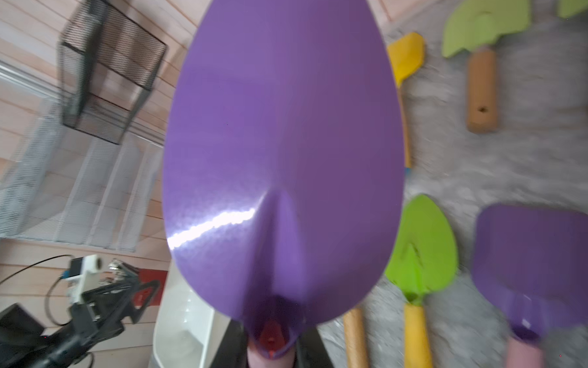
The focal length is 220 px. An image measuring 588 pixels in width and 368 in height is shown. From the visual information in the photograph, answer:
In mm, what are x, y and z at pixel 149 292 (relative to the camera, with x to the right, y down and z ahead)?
(-281, 197, 401)

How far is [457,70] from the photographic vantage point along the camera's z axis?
0.288 metres

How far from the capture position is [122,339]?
0.600m

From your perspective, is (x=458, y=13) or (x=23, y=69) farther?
(x=23, y=69)

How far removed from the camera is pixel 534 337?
7.00 inches

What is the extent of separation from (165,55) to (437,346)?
0.697m

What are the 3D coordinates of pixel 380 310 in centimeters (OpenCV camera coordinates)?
(10.0, 13.8, 27.0)

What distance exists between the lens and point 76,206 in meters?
0.564

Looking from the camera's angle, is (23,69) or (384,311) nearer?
(384,311)

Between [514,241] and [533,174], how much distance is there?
6.3cm

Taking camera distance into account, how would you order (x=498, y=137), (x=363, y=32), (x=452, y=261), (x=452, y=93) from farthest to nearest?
(x=452, y=93) > (x=498, y=137) > (x=452, y=261) > (x=363, y=32)

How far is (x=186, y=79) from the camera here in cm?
6.0

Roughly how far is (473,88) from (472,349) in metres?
0.236

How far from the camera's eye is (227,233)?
6.4cm

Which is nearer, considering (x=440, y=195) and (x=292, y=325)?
(x=292, y=325)

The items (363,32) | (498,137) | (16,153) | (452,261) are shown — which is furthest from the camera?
(16,153)

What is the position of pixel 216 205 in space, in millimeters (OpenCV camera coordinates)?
(-23, 6, 63)

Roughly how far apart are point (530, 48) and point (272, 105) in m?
0.327

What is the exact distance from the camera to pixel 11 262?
0.491 m

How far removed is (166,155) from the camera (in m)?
0.063

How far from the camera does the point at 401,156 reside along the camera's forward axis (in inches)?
2.80

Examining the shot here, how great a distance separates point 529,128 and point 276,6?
28.5 cm

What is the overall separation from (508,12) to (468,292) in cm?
27.7
